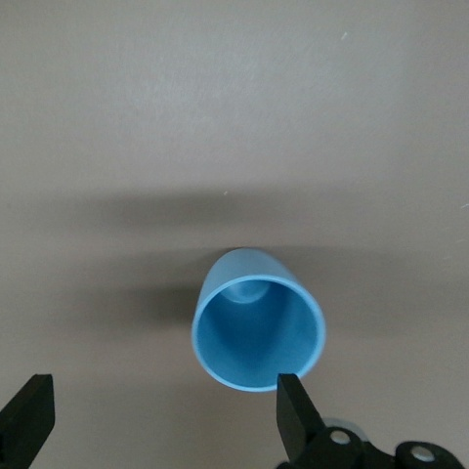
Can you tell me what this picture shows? A light blue cup sits on a plain greyish surface, with the black fingers of a gripper showing at the bottom edge.
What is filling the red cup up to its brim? The cup is light blue rather than red, and it looks empty.
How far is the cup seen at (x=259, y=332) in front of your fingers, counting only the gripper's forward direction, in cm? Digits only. 14.1
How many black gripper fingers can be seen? Two black gripper fingers are visible.
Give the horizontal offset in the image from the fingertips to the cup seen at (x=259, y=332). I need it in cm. right 6.6
